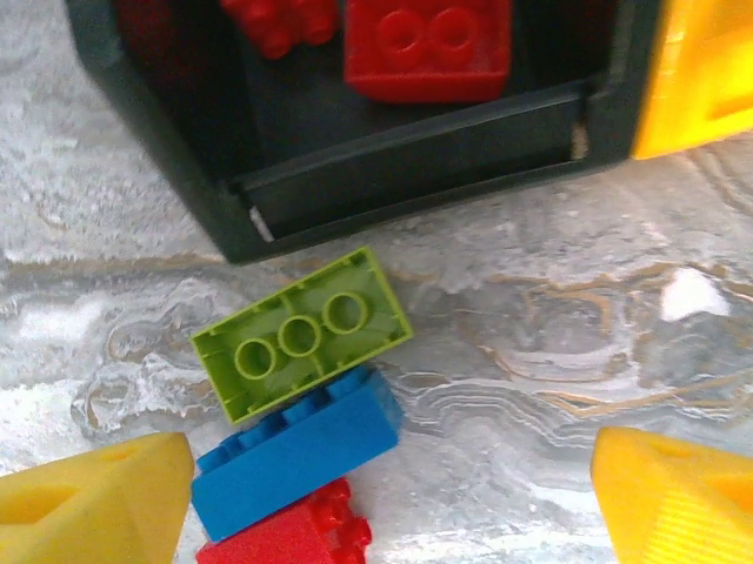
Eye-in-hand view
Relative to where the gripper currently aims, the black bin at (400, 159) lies 0.1 inches right and 1.9 inches up.
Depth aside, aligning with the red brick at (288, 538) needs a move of 1.1 inches left and 2.1 inches down.
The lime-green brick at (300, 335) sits 2.5 inches from the gripper's fingertips.
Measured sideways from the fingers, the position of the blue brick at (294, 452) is 1.1 inches left.
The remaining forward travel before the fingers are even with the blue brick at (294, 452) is 1.2 inches.
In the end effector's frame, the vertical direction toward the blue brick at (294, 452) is down.
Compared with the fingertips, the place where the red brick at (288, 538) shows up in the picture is lower.
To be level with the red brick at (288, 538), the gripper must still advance 0.8 inches.
